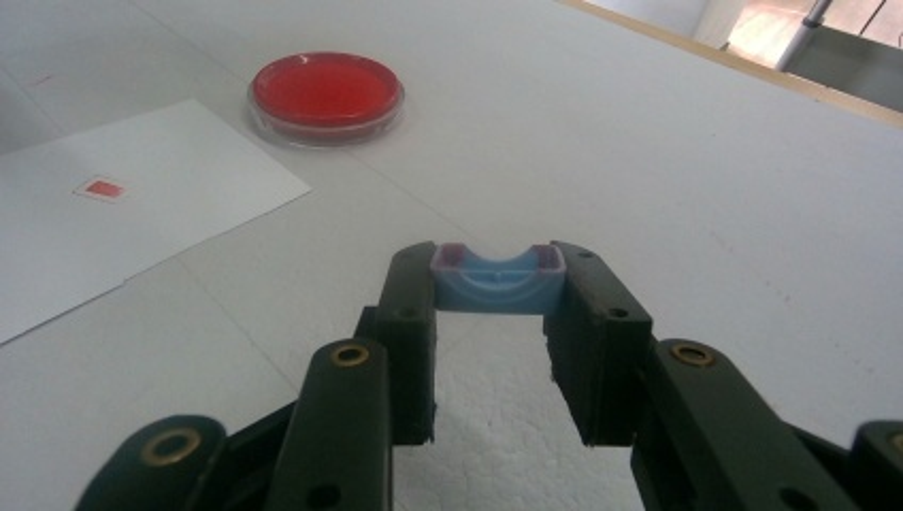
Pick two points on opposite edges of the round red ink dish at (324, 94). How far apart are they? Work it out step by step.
True span ≈ 7.5 cm
Opposite edges: (250, 99), (401, 99)
Apparent span = 401 - 250 = 151 px
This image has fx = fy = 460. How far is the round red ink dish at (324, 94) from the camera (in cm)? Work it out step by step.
Distance from the camera = focal length · true span / apparent span = 460 · 7.5 / 151 = 22.8 cm
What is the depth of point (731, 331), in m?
0.173
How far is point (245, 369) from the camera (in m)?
0.143
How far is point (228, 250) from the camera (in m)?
0.176
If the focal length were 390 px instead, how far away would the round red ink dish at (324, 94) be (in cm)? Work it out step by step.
Distance from the camera = focal length · true span / apparent span = 390 · 7.5 / 151 = 19.4 cm
